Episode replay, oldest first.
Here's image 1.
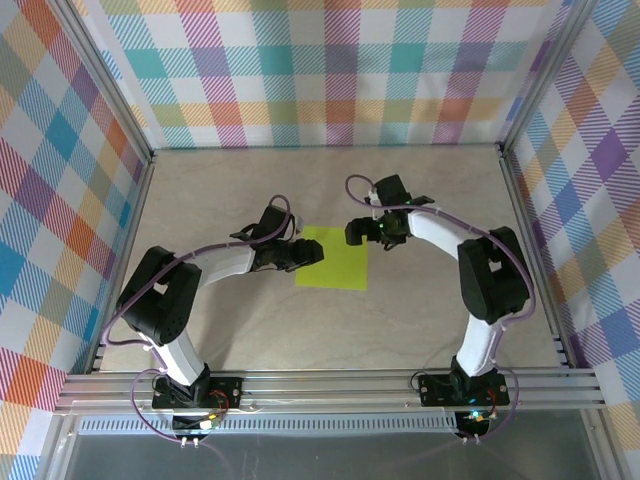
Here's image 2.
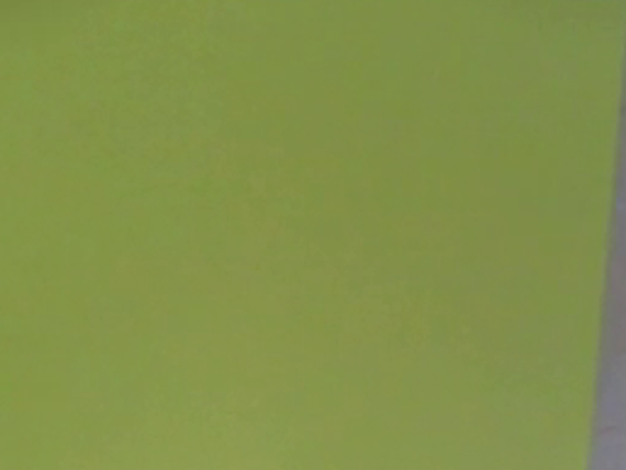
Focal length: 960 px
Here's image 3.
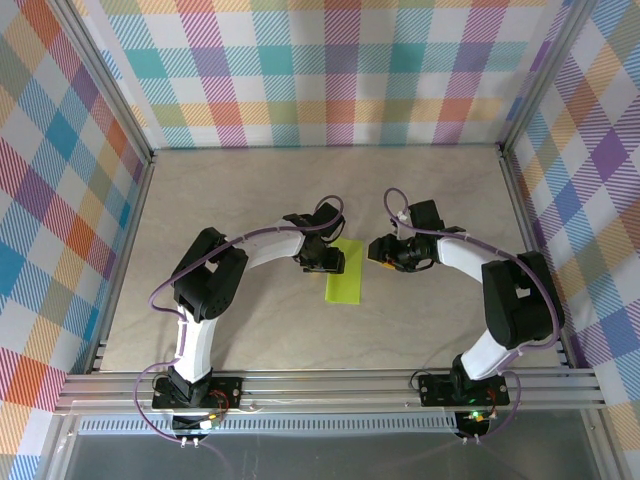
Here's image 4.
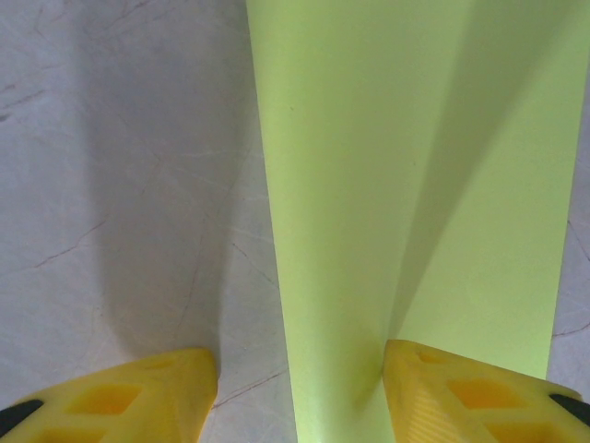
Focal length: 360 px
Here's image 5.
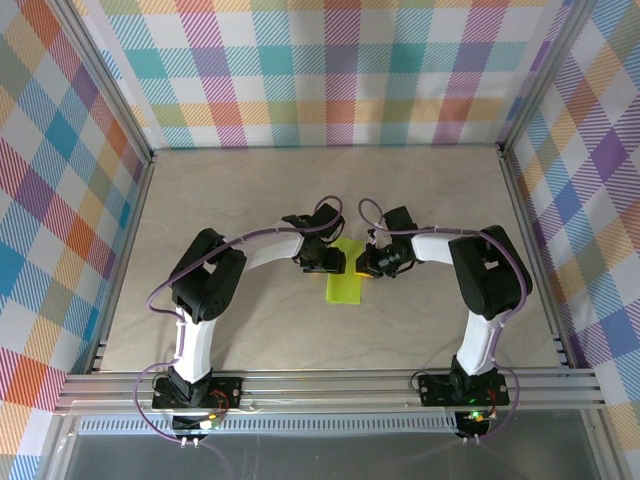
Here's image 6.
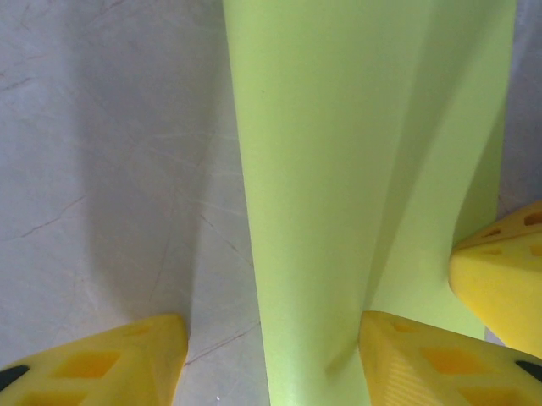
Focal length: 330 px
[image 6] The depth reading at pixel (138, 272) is 3.3 in.
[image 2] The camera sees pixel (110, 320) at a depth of 5.0 in.
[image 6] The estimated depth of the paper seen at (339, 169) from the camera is 3.6 in.
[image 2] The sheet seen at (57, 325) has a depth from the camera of 4.8 in.
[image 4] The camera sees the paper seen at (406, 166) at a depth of 3.4 in.
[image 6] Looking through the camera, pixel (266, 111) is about 3.2 in away.
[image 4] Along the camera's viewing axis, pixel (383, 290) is 3.7 in out.
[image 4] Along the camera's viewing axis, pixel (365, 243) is 3.5 in out.
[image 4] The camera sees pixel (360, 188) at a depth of 3.3 in.
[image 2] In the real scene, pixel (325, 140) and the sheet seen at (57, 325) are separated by 2.1 in, point to point.
